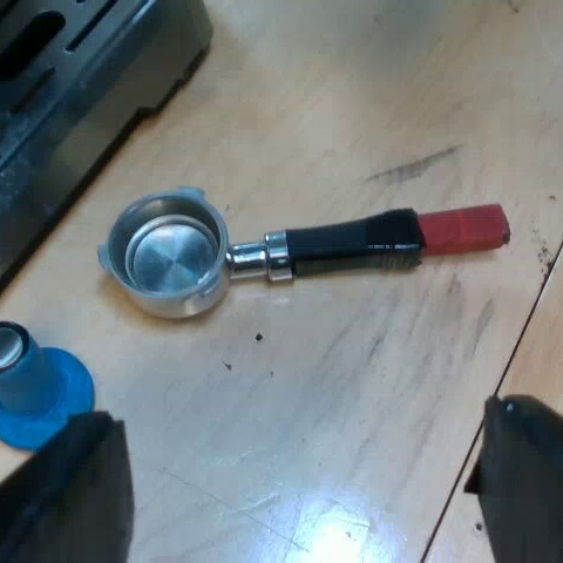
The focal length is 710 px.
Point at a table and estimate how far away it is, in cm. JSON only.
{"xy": [368, 387], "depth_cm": 35.9}
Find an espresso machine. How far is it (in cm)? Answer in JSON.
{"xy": [5, 117], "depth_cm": 35.7}
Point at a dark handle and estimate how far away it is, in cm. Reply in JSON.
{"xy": [352, 243], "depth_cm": 37.1}
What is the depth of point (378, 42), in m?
0.474
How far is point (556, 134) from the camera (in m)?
0.441
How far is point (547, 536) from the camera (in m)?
0.093
